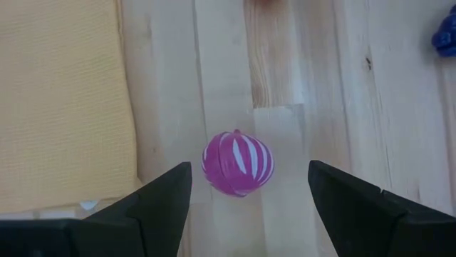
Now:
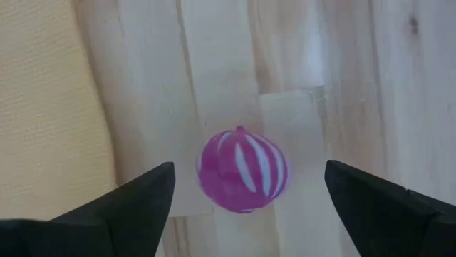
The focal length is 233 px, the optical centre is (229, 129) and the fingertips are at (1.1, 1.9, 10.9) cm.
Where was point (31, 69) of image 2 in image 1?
[82, 79]
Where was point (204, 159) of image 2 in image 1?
[209, 151]
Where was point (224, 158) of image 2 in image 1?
[224, 150]
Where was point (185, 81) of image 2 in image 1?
[197, 96]
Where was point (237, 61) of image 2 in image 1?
[237, 82]
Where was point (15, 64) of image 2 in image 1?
[71, 75]
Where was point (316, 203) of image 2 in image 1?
[296, 199]
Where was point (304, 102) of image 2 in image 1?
[288, 116]
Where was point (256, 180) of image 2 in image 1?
[247, 167]
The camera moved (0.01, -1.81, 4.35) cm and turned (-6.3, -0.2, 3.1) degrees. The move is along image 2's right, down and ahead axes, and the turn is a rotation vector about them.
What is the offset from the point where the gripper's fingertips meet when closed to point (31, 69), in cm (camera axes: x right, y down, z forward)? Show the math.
Same point in image 1: (82, 79)
Lens distortion: small
With the camera's turn undone = (82, 79) rotated by (6.3, 0.2, -3.1) degrees = (76, 60)
Shift in x = 76 - 31 = 45 px
Pixels from centre = 76 - 229 = -153 px
Depth = (focal length * move right - pixels from centre * move ahead) / shift = (233 * 0.01 - (-153) * 4.35) / 45 = (2.33 - (-665.55)) / 45 = 667.88 / 45 = 14.8 cm
Right of the camera: about -12.8 cm
Down from the camera: about -3.9 cm
From the fingertips = (right, down, depth) - fingertips = (-12.8, -3.9, 14.8) - (1.1, 1.9, 10.9) = (-13.9, -5.8, 3.9) cm
If I closed now, would that point be between the fingertips? no
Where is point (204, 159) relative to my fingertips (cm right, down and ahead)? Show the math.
Same point in image 1: (209, 151)
Lens distortion: small
With the camera's turn undone = (209, 151) rotated by (6.3, 0.2, -3.1) degrees = (210, 126)
Shift in y = 126 - 159 = -33 px
Pixels from centre = 126 - 129 = -3 px
Depth = (focal length * move down - pixels from centre * move ahead) / shift = (233 * (-1.81) - (-3) * 4.35) / (-33) = (-421.73 - (-13.05)) / (-33) = -408.68 / (-33) = 12.4 cm
Right of the camera = (x - centre x) * depth / focal length = (204 - 229) * 12.4 / 233 = -1.3 cm
Down from the camera = (y - centre y) * depth / focal length = (159 - 129) * 12.4 / 233 = 1.6 cm
From the fingertips = (right, down, depth) - fingertips = (-1.3, 1.6, 12.4) - (1.1, 1.9, 10.9) = (-2.4, -0.3, 1.5) cm
If I closed now, would that point be between the fingertips? maybe
